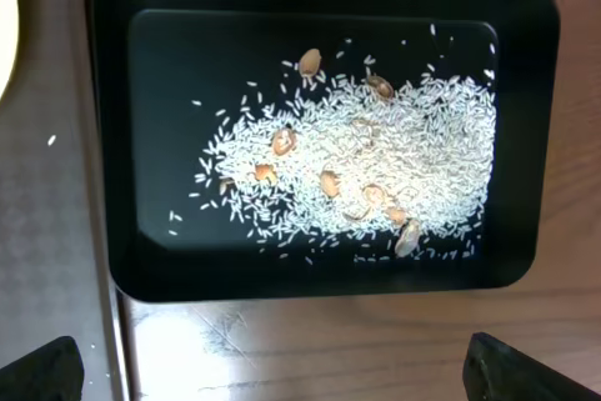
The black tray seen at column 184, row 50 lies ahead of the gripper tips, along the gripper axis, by 21cm.
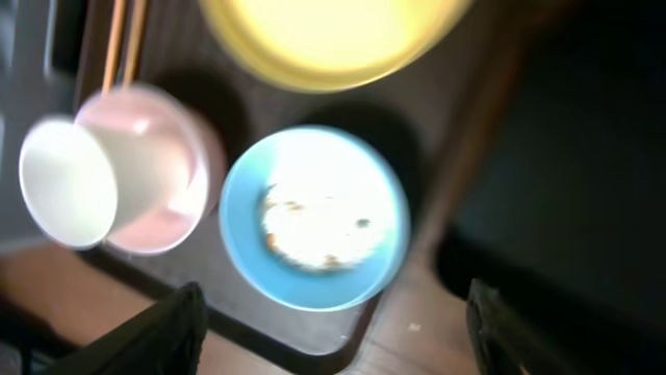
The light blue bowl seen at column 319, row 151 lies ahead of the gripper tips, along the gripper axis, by 15cm.
